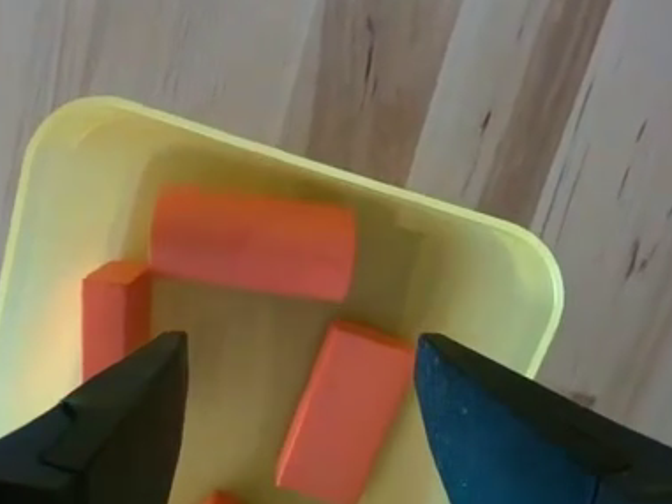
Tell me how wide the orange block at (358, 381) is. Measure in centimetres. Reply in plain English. The breadth of the orange block at (358, 381) is about 3.0 cm.
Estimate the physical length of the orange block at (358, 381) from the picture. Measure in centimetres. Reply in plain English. At full length, the orange block at (358, 381) measures close to 6.0 cm.
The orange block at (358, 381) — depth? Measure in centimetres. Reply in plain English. In camera coordinates, the orange block at (358, 381) has a depth of 17.9 cm.
